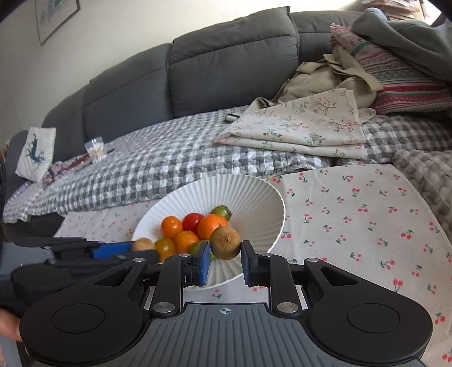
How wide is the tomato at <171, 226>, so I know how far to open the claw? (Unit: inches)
~1.2 in
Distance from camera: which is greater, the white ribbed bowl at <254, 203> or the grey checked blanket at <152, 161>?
The grey checked blanket
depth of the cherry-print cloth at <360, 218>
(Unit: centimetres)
~24.0 cm
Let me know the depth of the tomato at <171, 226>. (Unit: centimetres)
~27.9 cm
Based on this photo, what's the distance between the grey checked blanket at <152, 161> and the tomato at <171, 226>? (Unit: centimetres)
~24.1 cm
